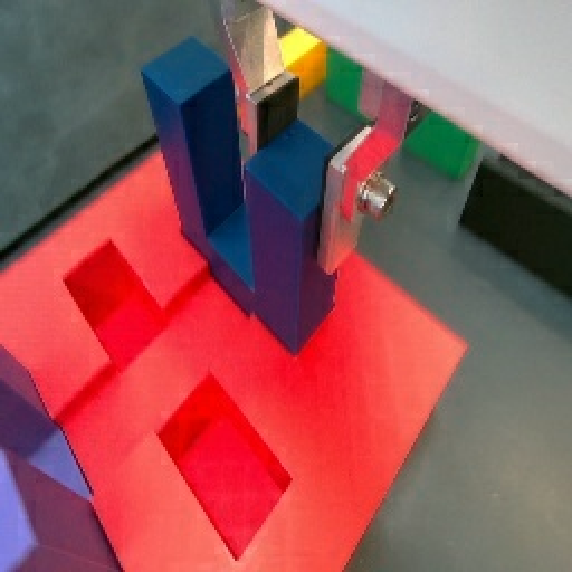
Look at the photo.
The range from the camera to the surface at (x=300, y=313) is 162 millimeters.
The distance of the surface at (x=398, y=521) from the surface at (x=490, y=459) is about 63 millimeters.
The z-distance from the camera to the surface at (x=490, y=459) is 204 millimeters.
The distance from the camera to the surface at (x=398, y=521) is 193 millimeters.
